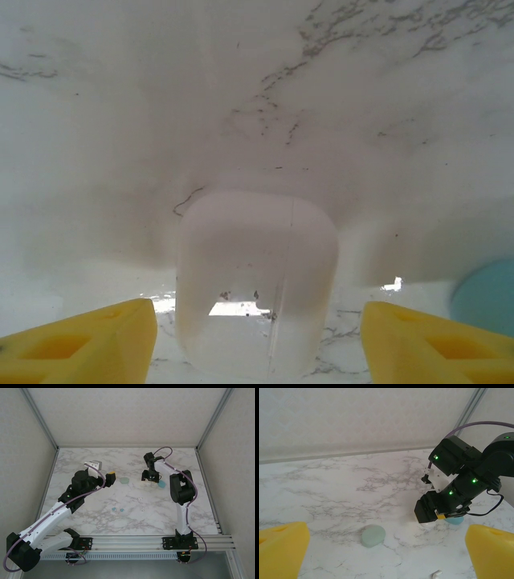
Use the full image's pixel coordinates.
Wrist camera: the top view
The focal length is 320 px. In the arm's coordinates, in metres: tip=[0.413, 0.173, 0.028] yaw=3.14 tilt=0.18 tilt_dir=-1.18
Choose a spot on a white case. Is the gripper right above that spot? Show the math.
White case: at (257, 280)
Going straight down, the gripper lands at: (261, 310)
Gap right in the picture ~ -0.001 m
Gap up in the picture ~ 0.012 m
Picture right, in the arm's axes = (cos(yaw), sin(yaw)) = (cos(3.14), sin(3.14)) = (-1.000, 0.002)
Picture up, in the arm's axes = (-sin(yaw), cos(yaw)) = (-0.002, -1.000)
Move = gap right * picture right + gap up * picture up = -0.001 * (-1.000, 0.002) + 0.012 * (-0.002, -1.000) = (0.001, -0.012) m
Target = tip + move = (0.413, 0.173) + (0.001, -0.012) = (0.414, 0.161) m
Length of the move = sqrt(0.001**2 + (-0.012)**2) = 0.012 m
Lined up (within 0.02 m)? 0.012 < 0.02, so yes
